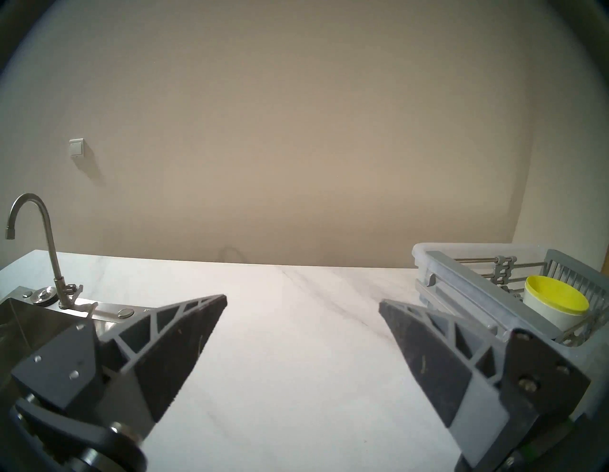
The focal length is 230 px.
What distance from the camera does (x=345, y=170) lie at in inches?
38.07

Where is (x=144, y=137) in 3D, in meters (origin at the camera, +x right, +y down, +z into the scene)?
(-0.635, -0.391, 0.840)

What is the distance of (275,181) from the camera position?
0.955 m

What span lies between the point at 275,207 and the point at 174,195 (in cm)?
42.4

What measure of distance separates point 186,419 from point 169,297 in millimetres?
349

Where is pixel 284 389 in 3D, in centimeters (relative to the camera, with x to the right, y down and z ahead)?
(-3.0, 25.4, 35.9)

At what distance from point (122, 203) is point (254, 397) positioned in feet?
3.268

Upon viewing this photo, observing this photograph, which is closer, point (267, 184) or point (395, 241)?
point (267, 184)

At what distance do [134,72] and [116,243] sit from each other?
74.3cm

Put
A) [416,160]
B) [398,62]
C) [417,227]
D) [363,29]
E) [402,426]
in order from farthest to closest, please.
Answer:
[417,227] → [416,160] → [398,62] → [363,29] → [402,426]

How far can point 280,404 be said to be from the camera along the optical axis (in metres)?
0.333

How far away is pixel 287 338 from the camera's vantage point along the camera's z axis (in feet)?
1.557

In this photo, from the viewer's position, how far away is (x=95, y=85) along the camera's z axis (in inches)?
28.88

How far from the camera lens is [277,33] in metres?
0.759

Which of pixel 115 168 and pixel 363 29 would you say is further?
pixel 115 168

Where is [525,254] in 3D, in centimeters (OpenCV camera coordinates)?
(46.4, 4.2, 40.8)

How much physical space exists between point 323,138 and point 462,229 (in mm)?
845

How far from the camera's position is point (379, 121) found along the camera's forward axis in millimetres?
912

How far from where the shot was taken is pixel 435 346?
0.066 meters

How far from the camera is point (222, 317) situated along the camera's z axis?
52.3 cm

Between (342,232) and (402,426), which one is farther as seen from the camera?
(342,232)

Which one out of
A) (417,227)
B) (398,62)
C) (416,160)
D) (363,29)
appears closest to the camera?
(363,29)

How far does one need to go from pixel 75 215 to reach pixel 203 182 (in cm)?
66.8
